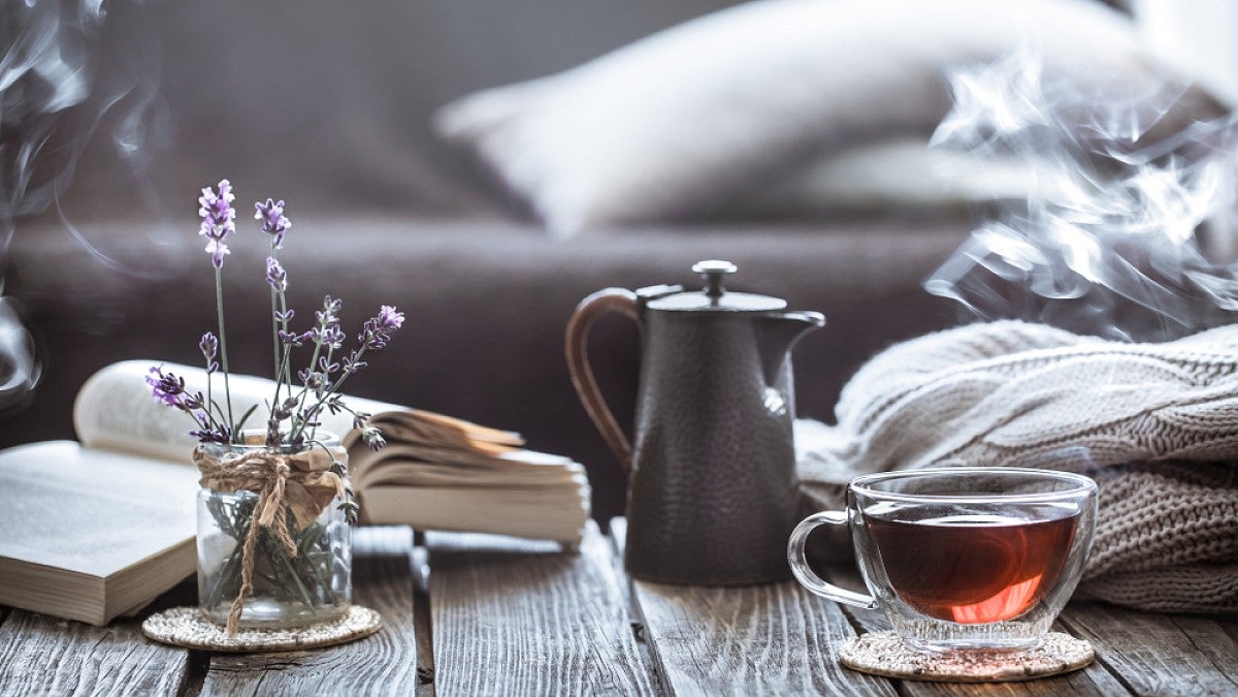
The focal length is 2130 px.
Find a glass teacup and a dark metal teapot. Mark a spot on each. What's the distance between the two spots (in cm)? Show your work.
Glass teacup: at (964, 552), depth ≈ 84.5 cm
Dark metal teapot: at (704, 430), depth ≈ 101.8 cm
Difference in the image plane ≈ 10.5 cm
Depth difference = 101.8 − 84.5 = 17.3 cm
Total distance = √(difference in the image plane² + depth difference²) = √(10.5² + 17.3²) = 20.2 cm
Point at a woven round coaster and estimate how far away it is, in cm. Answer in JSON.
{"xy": [965, 661], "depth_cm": 85.5}
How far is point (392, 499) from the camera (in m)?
1.067
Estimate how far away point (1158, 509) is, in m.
0.935
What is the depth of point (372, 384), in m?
1.401
